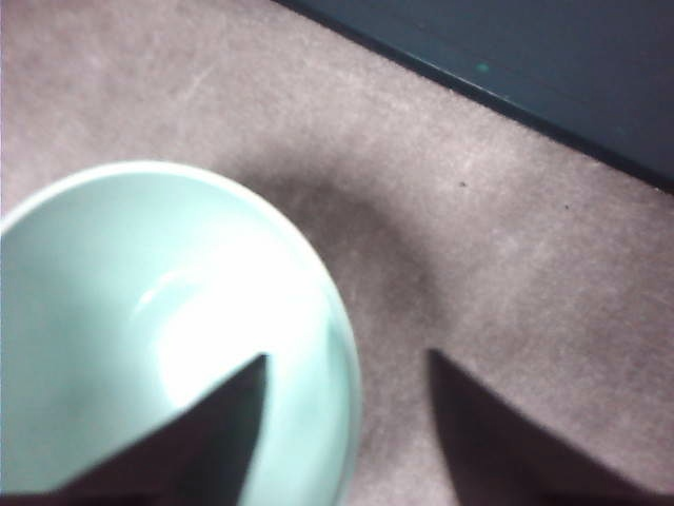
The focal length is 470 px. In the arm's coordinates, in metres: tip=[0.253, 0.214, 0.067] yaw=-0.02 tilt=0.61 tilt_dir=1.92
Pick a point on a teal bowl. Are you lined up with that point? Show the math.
Teal bowl: pixel (153, 274)
Where the gripper would land if lowered straight down: (349, 365)
Offset right in the image ≈ -0.074 m
Offset up in the image ≈ 0.028 m
Image right, in the arm's axes = (cos(yaw), sin(yaw)) = (cos(-0.02), sin(-0.02)) = (1.000, -0.020)
Image up, in the arm's axes = (-sin(yaw), cos(yaw)) = (0.020, 1.000)
Move = offset right × image right + offset up × image up = -0.074 × (1.000, -0.020) + 0.028 × (0.020, 1.000) = (-0.073, 0.029) m
New position = tip + move = (0.253, 0.214) + (-0.073, 0.029) = (0.180, 0.243) m
Length of the move = √((-0.073)² + 0.029²) = 0.079 m
Lined up (within 0.02 m)? 0.079 ≥ 0.02, so no
